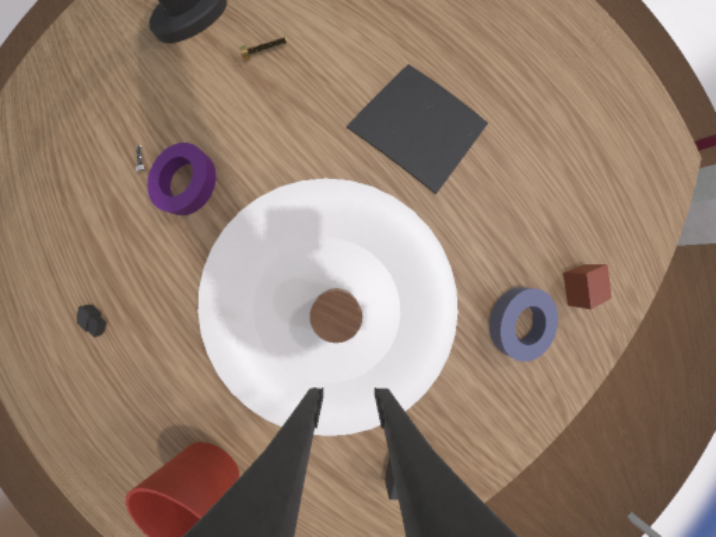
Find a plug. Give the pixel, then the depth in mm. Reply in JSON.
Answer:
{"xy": [91, 320], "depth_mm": 187}

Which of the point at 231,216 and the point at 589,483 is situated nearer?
the point at 231,216

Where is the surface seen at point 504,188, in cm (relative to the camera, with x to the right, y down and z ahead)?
(12.3, -6.8, 22.5)

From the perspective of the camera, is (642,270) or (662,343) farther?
(662,343)

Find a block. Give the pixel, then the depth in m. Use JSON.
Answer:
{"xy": [588, 285], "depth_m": 0.197}

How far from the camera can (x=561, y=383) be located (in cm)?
23.0

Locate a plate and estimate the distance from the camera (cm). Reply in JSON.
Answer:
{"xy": [306, 262], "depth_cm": 21.1}

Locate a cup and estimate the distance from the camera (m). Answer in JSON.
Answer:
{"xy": [183, 485], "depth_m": 0.140}

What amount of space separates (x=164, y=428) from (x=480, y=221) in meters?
0.334

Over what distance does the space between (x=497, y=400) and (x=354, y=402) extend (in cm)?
12.7

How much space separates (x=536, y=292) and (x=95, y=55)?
21.58 inches

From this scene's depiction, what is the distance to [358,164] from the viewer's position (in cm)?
21.8

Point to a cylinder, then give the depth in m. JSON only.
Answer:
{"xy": [336, 315], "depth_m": 0.186}

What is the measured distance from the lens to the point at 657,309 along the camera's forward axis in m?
1.112

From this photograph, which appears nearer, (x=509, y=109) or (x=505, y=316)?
(x=505, y=316)

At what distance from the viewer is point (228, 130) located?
21.1 cm

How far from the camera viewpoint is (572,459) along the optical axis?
3.536 ft

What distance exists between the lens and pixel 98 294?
0.204 meters

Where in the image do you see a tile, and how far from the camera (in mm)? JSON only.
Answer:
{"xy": [420, 126], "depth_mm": 217}

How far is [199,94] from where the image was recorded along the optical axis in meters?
0.209

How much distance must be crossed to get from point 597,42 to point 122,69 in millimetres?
610

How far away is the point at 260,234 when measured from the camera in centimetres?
20.3

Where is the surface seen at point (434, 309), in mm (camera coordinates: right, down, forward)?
(55, 30, 209)
